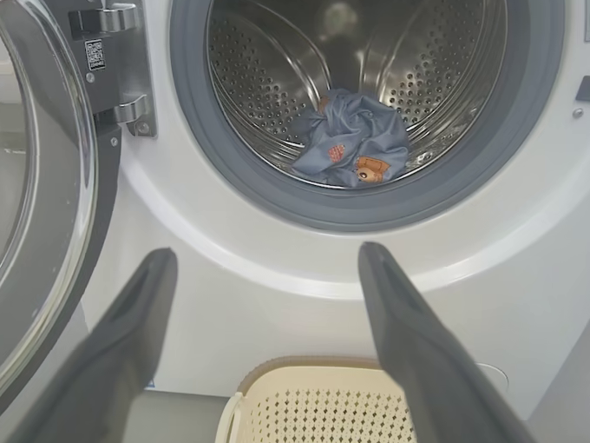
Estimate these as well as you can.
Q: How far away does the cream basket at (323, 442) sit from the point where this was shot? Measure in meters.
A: 0.578 m
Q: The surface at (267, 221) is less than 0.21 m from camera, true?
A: no
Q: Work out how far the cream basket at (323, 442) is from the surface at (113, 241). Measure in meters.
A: 0.383 m
